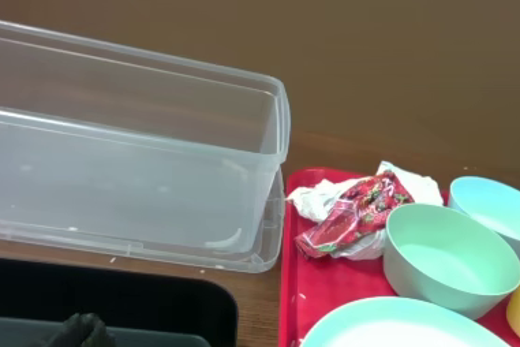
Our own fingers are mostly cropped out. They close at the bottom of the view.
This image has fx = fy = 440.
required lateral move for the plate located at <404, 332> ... Right.
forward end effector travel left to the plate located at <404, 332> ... 6.9 in.
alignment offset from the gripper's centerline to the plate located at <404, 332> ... Right by 2.3 in / down by 6.8 in.
